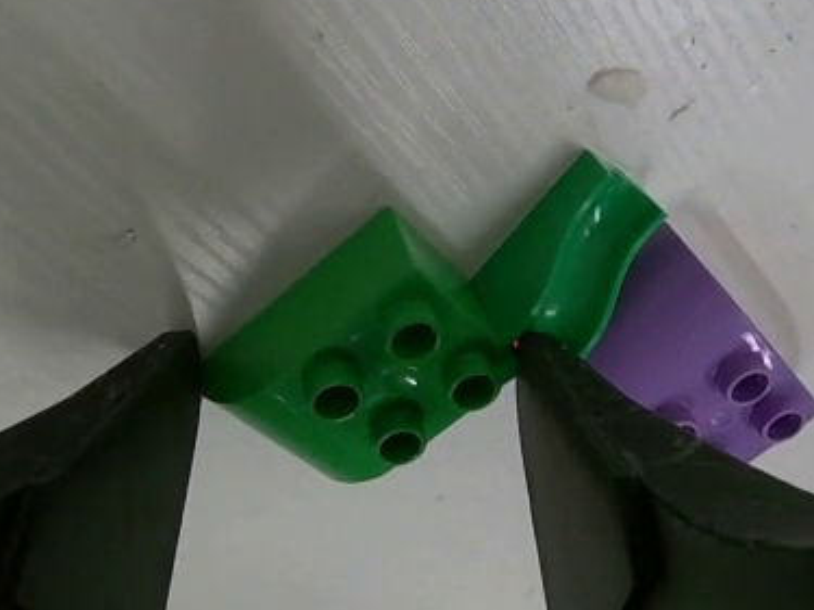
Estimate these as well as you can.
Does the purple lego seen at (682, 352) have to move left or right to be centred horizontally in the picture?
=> left
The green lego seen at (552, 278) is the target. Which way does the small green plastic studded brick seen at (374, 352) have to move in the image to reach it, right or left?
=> right
